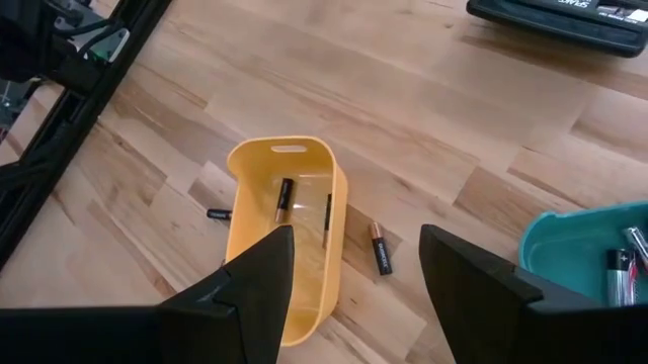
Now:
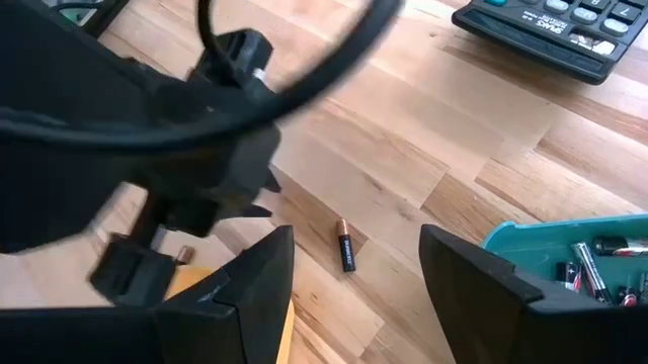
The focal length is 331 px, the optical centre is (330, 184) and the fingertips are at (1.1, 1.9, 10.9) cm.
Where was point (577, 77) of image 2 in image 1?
[610, 52]
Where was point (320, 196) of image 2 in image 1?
[350, 201]
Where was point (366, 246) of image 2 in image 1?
[401, 248]
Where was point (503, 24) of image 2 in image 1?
[521, 6]
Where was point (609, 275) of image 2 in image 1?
out of view
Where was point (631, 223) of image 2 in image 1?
out of view
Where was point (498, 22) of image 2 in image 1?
[516, 5]
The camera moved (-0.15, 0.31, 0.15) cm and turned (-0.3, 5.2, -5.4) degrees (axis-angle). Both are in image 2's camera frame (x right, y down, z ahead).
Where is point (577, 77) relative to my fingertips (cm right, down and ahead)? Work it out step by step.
Match in image 1: (610, 52)
Lens distortion: small
Without the rotation = (610, 52) rotated by (0.3, -5.2, 5.4) degrees = (573, 83)
Disparity in y = 83 - 77 = 6 px, too small to triangulate
Depth ≈ 22.7 cm
Right of the camera ≈ 17.2 cm
Down from the camera ≈ -7.4 cm
From the fingertips = (right, down, depth) - fingertips = (17.2, -7.4, 22.7) - (1.1, 1.9, 10.9) = (16.1, -9.3, 11.8) cm
Would the fingertips close on that exact spot? no
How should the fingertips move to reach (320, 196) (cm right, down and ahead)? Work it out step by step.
Match in image 1: (350, 201)
Lens distortion: small
Without the rotation = (350, 201) rotated by (0.3, -5.2, 5.4) degrees = (318, 200)
Disparity in y = 200 - 196 = 4 px, too small to triangulate
Depth ≈ 29.6 cm
Right of the camera = (x - centre x) · depth / focal length = (320 - 330) · 29.6 / 331 = -0.9 cm
Down from the camera = (y - centre y) · depth / focal length = (196 - 184) · 29.6 / 331 = 1.1 cm
From the fingertips = (right, down, depth) - fingertips = (-0.9, 1.1, 29.6) - (1.1, 1.9, 10.9) = (-2.0, -0.8, 18.7) cm
Would the fingertips close on that exact spot? no
